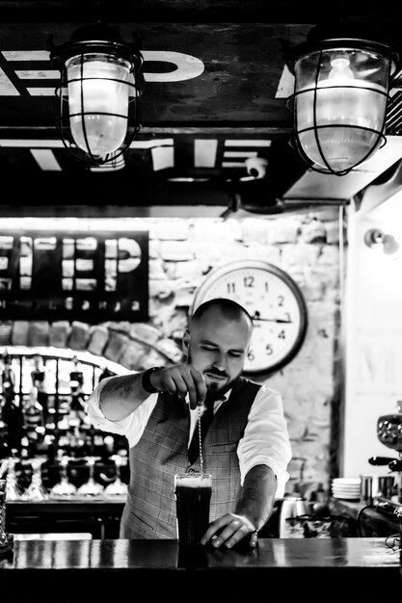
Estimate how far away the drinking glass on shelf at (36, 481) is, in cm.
560.9
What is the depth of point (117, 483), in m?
5.762
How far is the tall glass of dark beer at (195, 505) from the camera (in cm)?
269.9
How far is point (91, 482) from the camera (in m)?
5.738
